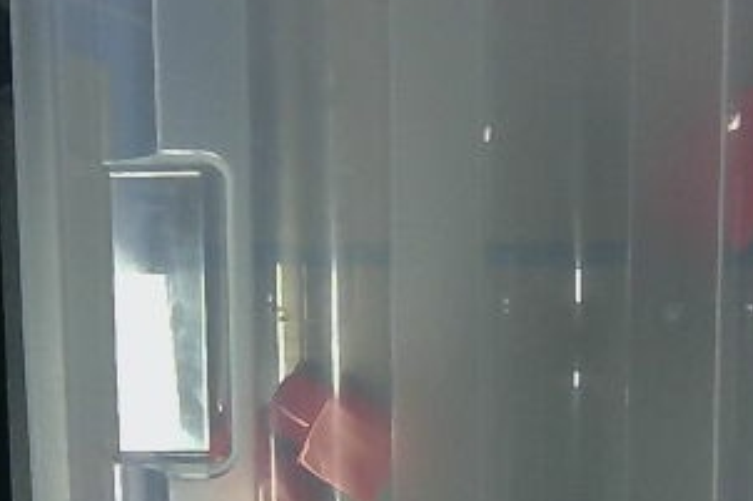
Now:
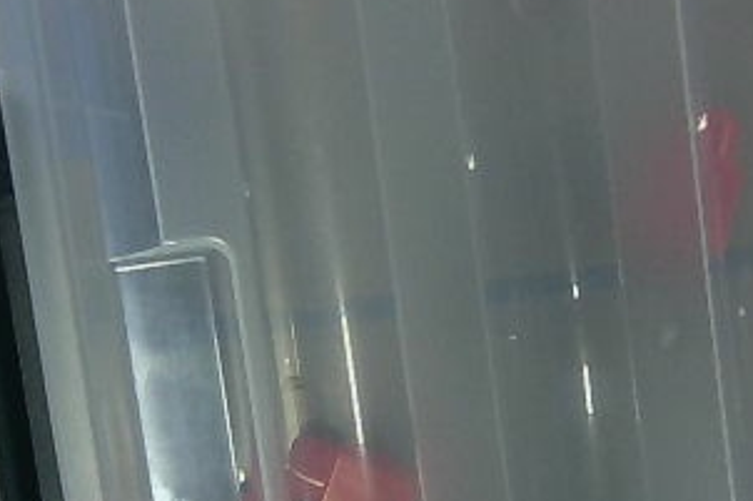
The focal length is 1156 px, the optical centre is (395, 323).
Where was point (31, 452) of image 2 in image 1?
[1, 350]
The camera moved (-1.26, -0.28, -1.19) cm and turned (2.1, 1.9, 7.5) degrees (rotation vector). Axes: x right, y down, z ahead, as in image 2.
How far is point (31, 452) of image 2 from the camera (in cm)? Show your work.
In image 1: (1, 350)
Lens distortion: small
Corrected for the turn = (1, 350) rotated by (-2.1, -1.9, -7.5) degrees = (-33, 447)
Disparity in x = -33 - 31 = -64 px
Pixels from centre = -33 - 395 = -428 px
Depth = (focal length * move right - pixels from centre * move ahead) / disparity = (1156 * (-1.26) - (-428) * (-1.19)) / (-64) = (-1456.56 - 509.32) / (-64) = -1965.88 / (-64) = 30.7 cm
